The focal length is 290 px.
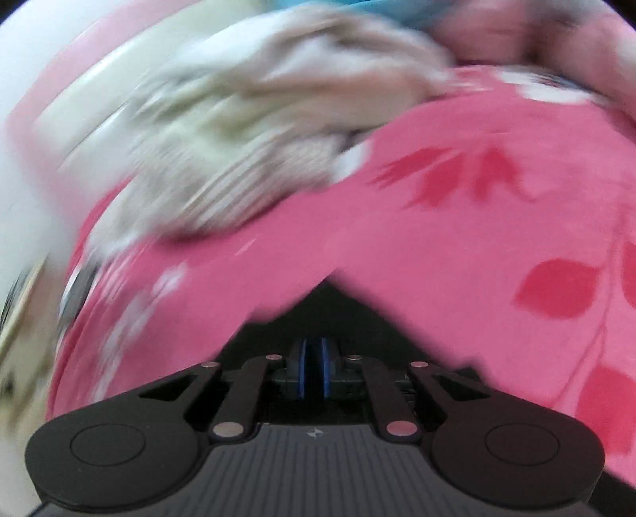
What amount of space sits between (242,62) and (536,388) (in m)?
0.31

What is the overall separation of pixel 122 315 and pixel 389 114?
1.167ft

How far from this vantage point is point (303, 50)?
21.5 cm

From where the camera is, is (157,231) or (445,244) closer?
(445,244)

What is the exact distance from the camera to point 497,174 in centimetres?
19.1

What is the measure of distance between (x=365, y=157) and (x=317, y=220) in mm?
88

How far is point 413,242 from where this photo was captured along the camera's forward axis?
187 millimetres

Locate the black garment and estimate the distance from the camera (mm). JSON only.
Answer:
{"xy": [330, 310], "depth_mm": 161}

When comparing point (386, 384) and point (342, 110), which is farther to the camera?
point (342, 110)

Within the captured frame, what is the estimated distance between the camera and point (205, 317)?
0.708ft

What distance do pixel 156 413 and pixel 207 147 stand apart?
0.973 feet

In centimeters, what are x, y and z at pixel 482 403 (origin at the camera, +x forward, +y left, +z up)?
(6.3, -4.3, -3.4)

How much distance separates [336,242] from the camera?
215 millimetres

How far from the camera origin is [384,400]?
70 mm

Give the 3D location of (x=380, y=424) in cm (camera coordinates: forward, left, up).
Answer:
(6.0, -1.5, -3.4)

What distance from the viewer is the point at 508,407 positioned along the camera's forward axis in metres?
0.06

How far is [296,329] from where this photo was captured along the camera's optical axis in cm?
15.7

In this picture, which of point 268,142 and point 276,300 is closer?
point 276,300
